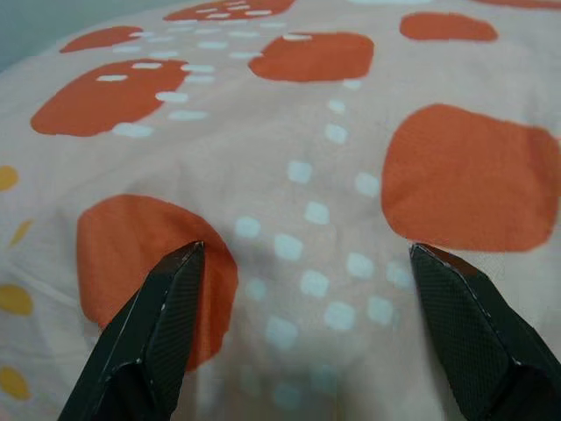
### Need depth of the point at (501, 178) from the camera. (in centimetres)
~12.2 cm.

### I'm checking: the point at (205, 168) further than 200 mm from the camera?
No.

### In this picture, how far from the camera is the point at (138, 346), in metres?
~0.067 m.

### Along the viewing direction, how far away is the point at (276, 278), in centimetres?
~10.4 cm.

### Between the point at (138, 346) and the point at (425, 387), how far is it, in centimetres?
~7.5 cm.

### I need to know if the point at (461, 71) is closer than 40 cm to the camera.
Yes.

